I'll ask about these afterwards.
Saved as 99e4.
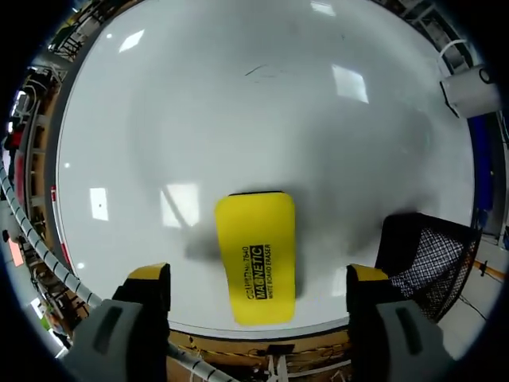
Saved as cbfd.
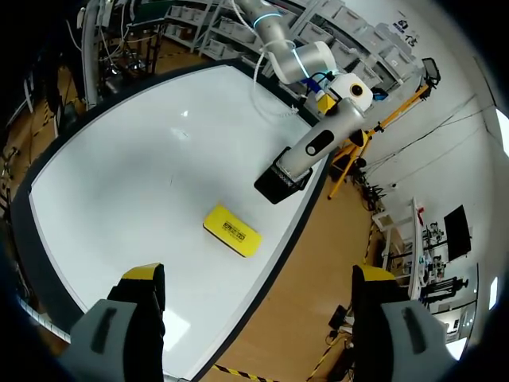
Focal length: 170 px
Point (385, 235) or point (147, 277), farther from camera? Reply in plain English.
Of point (385, 235) and point (147, 277), the one with the larger depth is point (385, 235).
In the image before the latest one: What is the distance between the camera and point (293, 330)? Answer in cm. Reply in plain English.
The estimated depth of point (293, 330) from the camera is 14.1 cm.
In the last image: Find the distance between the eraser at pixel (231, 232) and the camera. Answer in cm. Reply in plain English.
Along the camera's viewing axis, the eraser at pixel (231, 232) is 29.6 cm out.
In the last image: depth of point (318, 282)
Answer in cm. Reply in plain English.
Point (318, 282) lies at roughly 126.4 cm from the camera.
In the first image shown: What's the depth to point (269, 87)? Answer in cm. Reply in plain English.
Point (269, 87) is at a depth of 11.7 cm.
